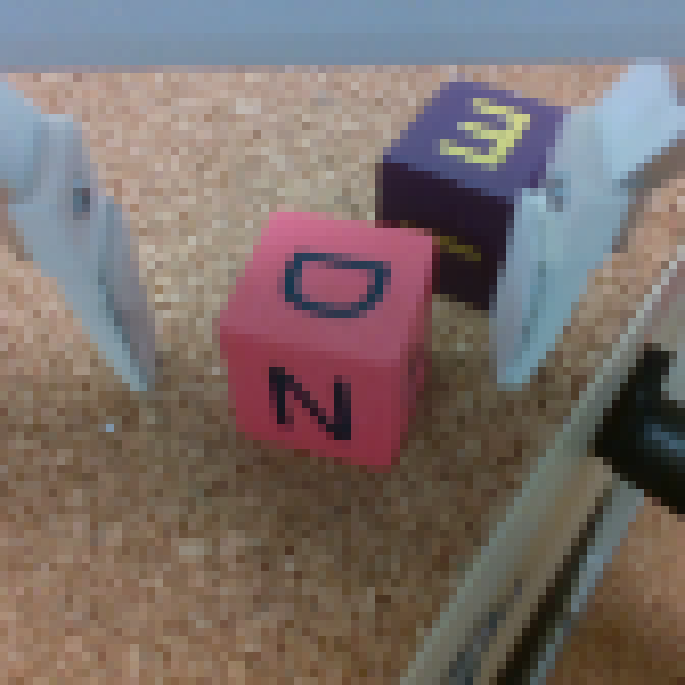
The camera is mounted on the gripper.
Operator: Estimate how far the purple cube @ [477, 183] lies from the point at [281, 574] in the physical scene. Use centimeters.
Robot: ~8.9 cm.
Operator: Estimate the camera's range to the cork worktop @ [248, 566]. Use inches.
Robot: ~6.5 in.
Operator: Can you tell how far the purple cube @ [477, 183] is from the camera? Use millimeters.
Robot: ~180 mm.
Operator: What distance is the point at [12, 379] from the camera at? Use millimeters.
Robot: ~195 mm.
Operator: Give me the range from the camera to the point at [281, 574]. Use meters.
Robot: ~0.165 m.
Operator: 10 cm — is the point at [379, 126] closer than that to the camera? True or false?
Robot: False.
